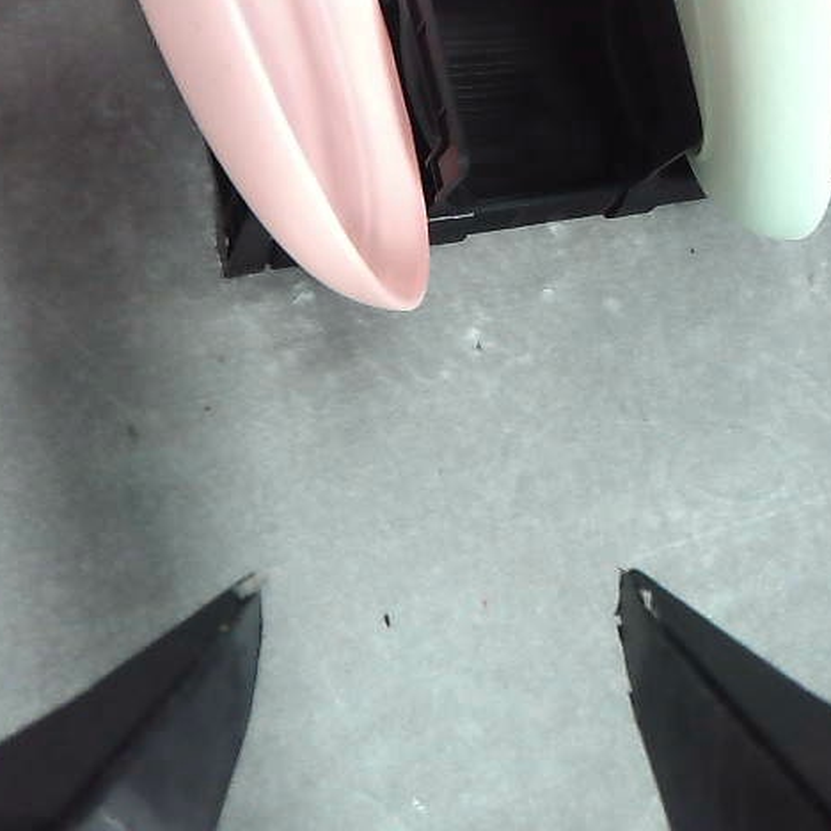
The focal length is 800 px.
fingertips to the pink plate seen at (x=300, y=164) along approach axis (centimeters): 8
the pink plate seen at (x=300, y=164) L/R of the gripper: left
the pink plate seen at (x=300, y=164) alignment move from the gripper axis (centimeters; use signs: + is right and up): (-3, 6)
